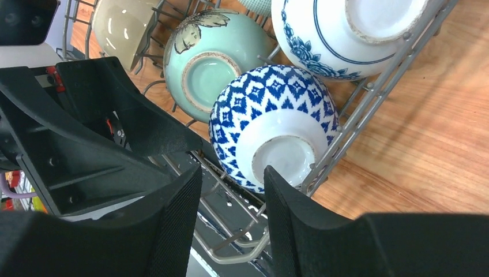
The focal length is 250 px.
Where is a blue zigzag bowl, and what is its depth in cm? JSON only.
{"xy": [274, 123], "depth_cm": 16.9}
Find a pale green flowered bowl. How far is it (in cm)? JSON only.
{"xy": [218, 41], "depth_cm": 20.6}
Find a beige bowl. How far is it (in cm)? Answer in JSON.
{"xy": [123, 17], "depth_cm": 29.6}
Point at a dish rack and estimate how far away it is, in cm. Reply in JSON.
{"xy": [372, 89], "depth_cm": 13.5}
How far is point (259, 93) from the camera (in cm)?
17.6
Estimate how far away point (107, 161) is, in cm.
16.4
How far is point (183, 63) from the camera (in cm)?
21.2
